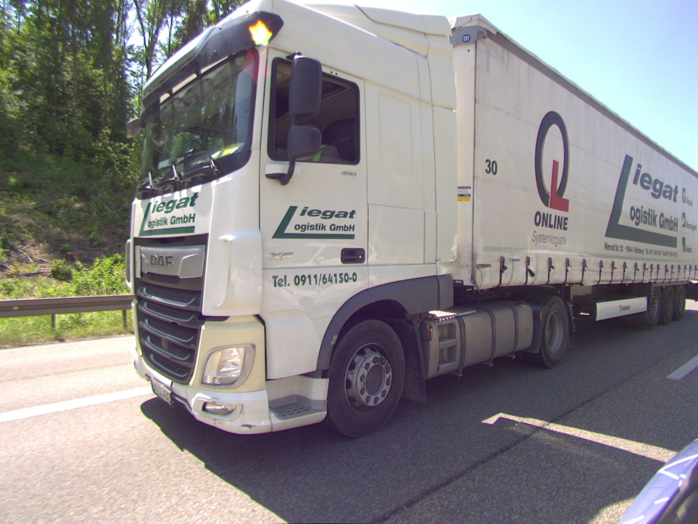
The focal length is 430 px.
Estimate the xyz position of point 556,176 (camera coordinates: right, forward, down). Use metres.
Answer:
(2.83, 6.10, -1.13)

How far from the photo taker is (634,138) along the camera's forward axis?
8.52 meters

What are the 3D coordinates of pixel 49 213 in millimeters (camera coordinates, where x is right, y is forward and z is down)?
(-15493, 21591, -2419)

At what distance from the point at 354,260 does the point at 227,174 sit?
1.20 metres

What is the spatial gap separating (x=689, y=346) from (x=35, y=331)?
1200cm

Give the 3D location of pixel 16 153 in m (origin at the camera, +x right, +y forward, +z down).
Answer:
(-22.63, 28.17, -7.08)

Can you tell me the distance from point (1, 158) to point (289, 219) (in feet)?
106

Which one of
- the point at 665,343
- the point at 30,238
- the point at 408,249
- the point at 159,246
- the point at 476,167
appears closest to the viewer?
the point at 408,249

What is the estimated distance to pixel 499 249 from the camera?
506cm

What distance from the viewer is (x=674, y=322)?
11.0 meters

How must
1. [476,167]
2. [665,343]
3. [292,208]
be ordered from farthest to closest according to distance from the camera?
[665,343], [476,167], [292,208]

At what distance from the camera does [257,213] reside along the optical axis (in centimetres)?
308

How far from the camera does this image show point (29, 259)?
17.2 meters

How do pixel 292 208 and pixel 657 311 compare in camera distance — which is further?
pixel 657 311

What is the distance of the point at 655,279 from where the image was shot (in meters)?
9.68

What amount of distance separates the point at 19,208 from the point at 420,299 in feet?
79.7

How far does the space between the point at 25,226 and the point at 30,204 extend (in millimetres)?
2863

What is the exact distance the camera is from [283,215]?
10.0 feet

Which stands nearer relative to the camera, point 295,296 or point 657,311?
point 295,296

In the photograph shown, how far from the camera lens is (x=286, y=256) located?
3.05 meters

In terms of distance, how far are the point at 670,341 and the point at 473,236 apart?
240 inches

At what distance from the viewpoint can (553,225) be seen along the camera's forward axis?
6.02 m
